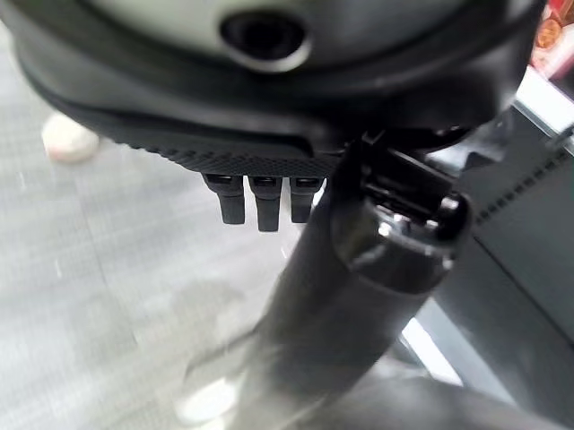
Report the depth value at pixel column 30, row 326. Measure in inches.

Around 17.7 in.

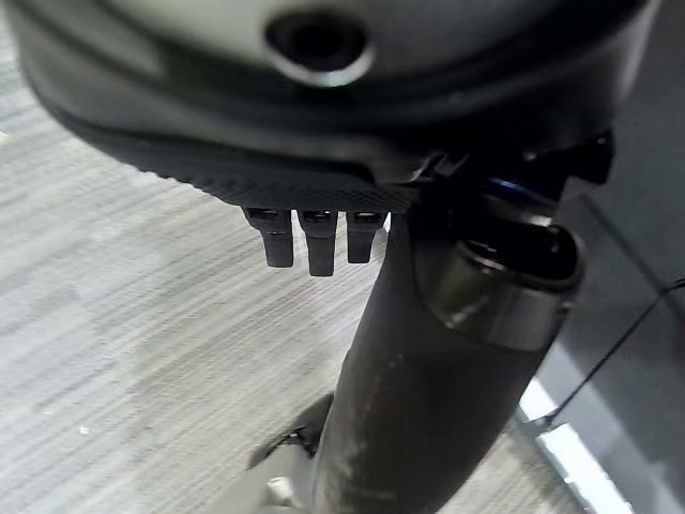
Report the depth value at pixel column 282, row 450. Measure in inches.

Around 16.6 in.

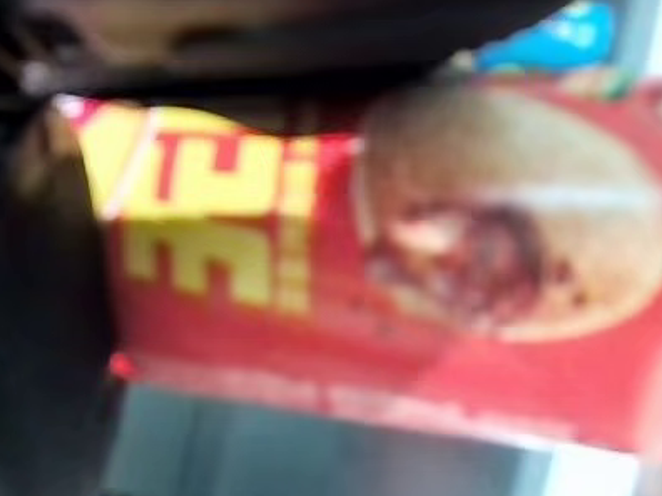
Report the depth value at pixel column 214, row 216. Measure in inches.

Around 3.0 in.

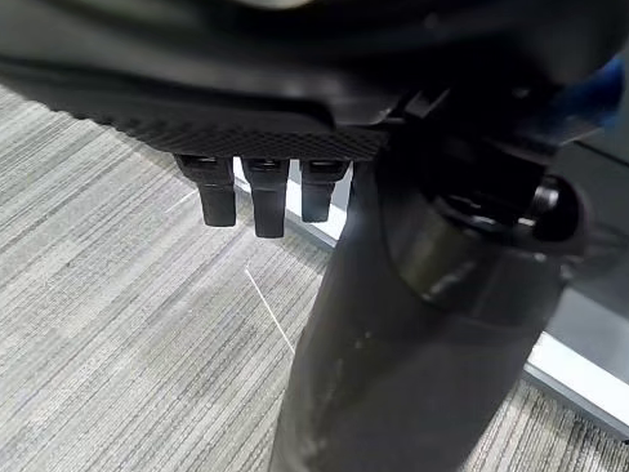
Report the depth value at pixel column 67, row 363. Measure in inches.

Around 19.0 in.

